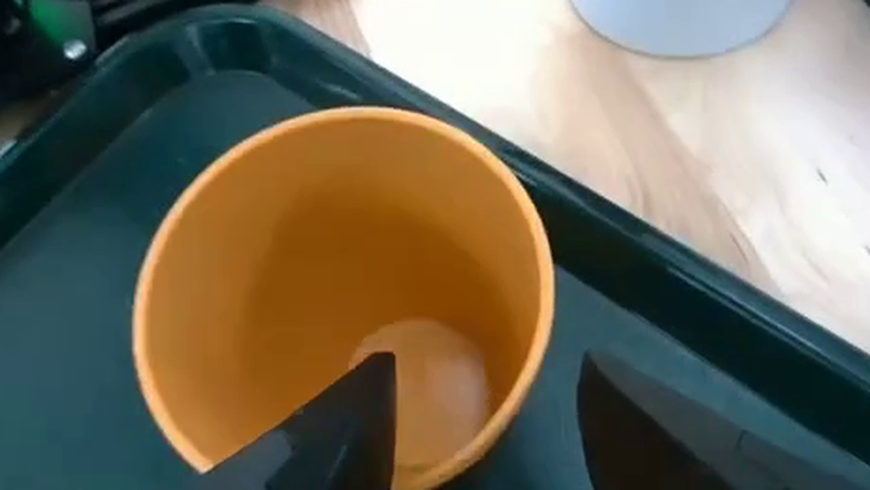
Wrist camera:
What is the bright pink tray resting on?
The tray is dark green, not pink; it's on a wooden surface.
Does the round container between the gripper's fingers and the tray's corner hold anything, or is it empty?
It looks empty.
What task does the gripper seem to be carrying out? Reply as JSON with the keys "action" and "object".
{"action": "grasping by the rim", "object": "cup"}
What is the projected distance from the fingertips to the cup seen at x=339, y=291 along the approach direction, in inches? Roughly is fine. Number only.
3
The gripper must shift which way to line up with the cup seen at x=339, y=291, left or right?
left
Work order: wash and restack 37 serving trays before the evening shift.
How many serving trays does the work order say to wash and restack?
The work order says to wash and restack 37 serving trays.
